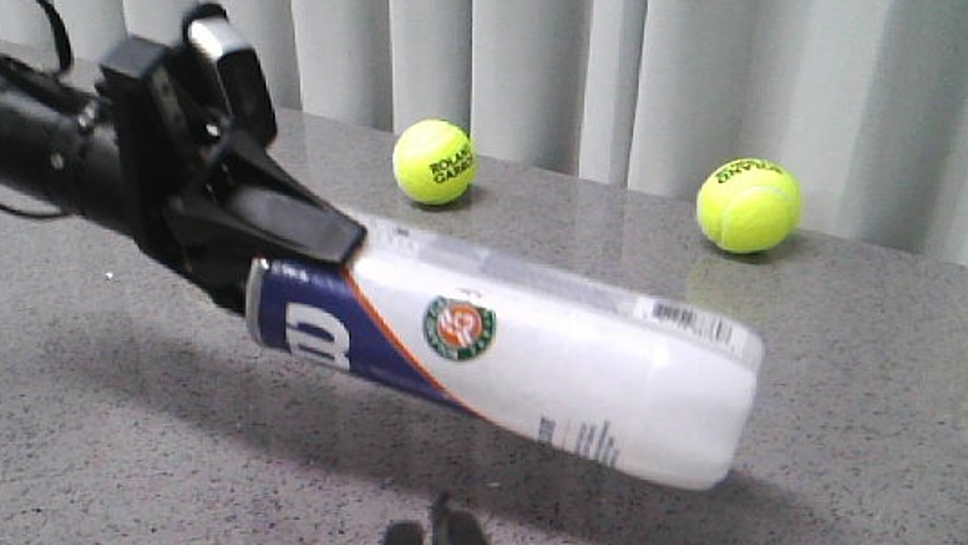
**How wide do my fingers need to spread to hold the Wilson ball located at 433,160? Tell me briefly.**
The Wilson ball located at 433,160: about 0.066 m.

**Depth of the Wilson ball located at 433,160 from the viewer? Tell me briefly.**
Depth: 0.704 m.

